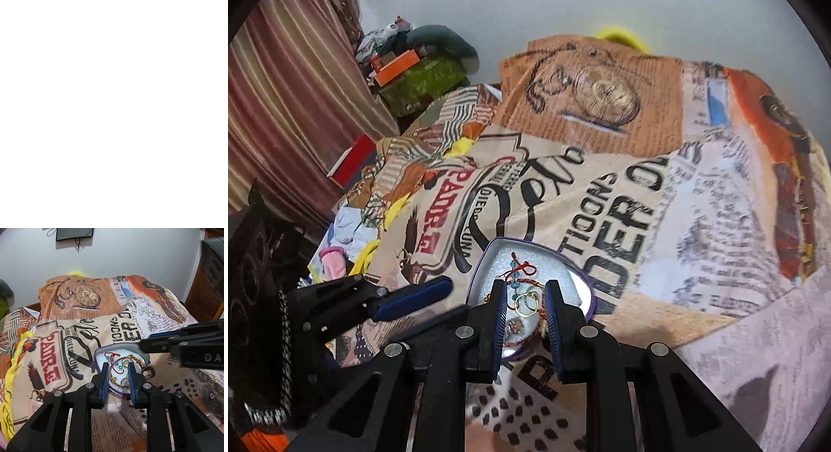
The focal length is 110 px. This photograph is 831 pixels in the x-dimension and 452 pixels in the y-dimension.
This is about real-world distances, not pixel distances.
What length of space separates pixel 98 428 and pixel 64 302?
420mm

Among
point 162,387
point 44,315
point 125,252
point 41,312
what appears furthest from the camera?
point 125,252

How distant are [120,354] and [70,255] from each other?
1.256 m

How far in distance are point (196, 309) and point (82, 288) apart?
2.061m

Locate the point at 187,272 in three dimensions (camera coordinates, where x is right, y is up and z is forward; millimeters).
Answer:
(1369, 1271, 1299)

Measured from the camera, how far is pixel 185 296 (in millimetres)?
1679

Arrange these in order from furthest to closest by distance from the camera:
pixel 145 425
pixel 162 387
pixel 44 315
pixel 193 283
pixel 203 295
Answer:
1. pixel 193 283
2. pixel 203 295
3. pixel 44 315
4. pixel 162 387
5. pixel 145 425

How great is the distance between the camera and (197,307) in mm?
1456

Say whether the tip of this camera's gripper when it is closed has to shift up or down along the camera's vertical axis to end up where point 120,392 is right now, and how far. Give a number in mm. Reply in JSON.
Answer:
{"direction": "down", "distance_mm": 45}

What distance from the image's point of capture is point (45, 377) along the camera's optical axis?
0.159m

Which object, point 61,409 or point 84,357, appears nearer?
point 61,409

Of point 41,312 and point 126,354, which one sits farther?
point 41,312

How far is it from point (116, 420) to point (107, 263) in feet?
4.557

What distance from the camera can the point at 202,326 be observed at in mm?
99

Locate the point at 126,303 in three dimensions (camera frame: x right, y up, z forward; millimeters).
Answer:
(66, 170, 468)

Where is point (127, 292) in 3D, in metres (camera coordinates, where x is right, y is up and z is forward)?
(0.087, 0.288, 0.585)

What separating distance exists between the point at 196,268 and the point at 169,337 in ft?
7.518

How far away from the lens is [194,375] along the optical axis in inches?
5.89

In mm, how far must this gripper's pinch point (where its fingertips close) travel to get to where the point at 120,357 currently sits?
62

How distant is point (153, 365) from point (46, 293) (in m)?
0.484

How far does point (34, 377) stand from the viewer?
0.159 metres

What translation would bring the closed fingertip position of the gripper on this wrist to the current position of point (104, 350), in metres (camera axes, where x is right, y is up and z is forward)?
(-0.022, 0.014, 0.063)

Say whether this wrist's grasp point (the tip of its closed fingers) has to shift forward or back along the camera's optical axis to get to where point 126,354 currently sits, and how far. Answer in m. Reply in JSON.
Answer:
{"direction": "forward", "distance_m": 0.067}

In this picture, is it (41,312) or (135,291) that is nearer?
(41,312)

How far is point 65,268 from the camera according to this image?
0.933 meters

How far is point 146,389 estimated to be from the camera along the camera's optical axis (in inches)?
2.84

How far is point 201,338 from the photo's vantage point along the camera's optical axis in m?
0.061
